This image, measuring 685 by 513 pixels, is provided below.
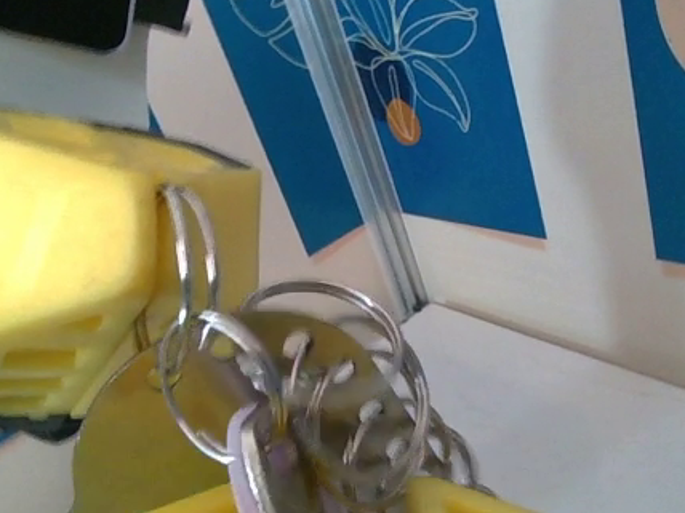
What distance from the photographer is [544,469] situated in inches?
22.24

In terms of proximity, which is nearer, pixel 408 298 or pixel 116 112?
pixel 116 112

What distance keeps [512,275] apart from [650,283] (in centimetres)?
18.1

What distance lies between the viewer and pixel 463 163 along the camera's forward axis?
0.725m

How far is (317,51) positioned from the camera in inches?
31.04

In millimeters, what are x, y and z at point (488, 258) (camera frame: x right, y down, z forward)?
(179, 2, 770)

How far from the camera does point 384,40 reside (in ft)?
2.390

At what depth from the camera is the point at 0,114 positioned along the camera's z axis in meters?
0.103

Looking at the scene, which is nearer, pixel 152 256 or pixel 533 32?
pixel 152 256

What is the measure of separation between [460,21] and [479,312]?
1.249 feet

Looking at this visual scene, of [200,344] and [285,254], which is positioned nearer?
[200,344]

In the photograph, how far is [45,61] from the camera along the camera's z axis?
146 mm

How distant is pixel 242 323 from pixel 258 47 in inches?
28.86

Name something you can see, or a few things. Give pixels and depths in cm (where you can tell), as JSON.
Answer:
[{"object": "keyring", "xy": [319, 291]}, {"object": "keys", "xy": [271, 512], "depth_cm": 7.1}]

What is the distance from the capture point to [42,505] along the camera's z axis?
2.305 feet

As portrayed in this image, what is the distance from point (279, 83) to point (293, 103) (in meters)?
0.030

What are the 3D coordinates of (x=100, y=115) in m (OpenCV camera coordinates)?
(-0.061, -0.035, 0.158)

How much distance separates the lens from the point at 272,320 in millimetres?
89
